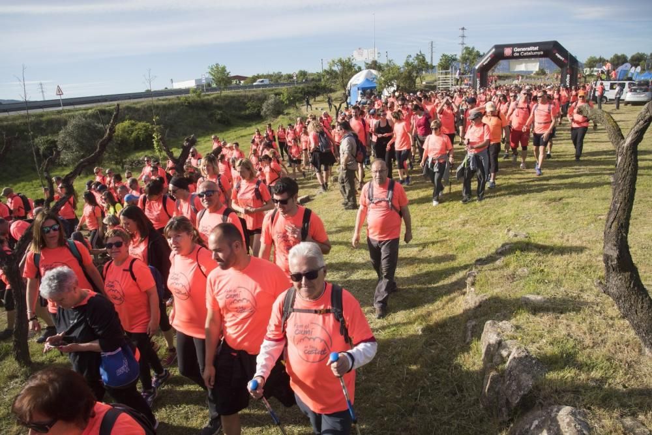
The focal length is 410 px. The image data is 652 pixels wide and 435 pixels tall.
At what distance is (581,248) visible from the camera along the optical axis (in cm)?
563

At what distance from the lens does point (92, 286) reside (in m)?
4.56

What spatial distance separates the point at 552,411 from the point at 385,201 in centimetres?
304

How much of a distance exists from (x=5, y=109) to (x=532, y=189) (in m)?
50.1

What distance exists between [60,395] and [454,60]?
237 ft

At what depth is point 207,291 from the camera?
3.23m

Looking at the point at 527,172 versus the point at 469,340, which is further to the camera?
the point at 527,172

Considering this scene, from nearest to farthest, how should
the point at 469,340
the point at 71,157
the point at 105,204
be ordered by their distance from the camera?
the point at 469,340 < the point at 105,204 < the point at 71,157

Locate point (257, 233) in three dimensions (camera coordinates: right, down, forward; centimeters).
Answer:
(-105, 25, 631)

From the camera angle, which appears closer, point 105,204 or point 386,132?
point 105,204

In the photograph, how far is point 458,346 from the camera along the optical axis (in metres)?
4.50

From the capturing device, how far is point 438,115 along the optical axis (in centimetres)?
1208

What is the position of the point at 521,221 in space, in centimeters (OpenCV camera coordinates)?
(356, 7, 743)

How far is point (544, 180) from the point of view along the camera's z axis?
999cm

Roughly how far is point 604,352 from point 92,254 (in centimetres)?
665

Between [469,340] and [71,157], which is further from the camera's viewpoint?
[71,157]

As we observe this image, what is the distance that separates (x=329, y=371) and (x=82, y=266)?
3308mm

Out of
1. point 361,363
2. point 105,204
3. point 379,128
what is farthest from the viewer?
point 379,128

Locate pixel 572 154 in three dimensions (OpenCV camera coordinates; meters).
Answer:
(7.69, -1.96, 12.75)

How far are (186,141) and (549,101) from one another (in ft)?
29.0

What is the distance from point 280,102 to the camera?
161 ft

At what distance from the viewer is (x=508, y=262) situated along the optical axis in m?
5.67

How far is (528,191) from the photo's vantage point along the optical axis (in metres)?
9.22
